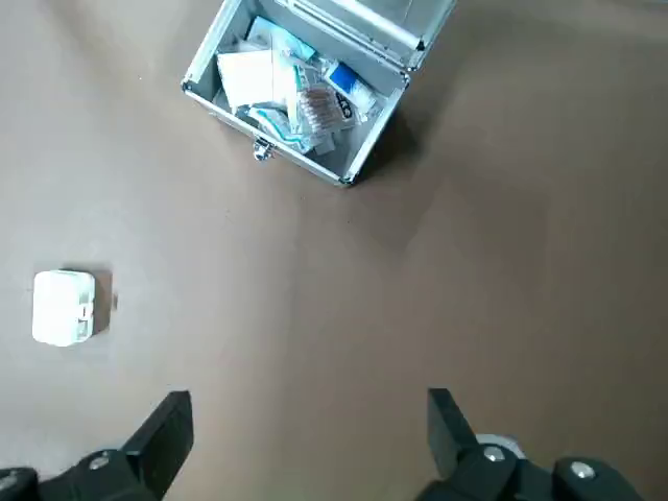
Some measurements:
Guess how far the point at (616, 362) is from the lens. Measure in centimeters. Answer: 65.4
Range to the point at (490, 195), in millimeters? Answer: 631
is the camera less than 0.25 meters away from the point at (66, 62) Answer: nope
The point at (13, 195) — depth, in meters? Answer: 0.629
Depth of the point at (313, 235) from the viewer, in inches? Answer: 25.0
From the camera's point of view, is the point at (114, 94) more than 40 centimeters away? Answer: yep
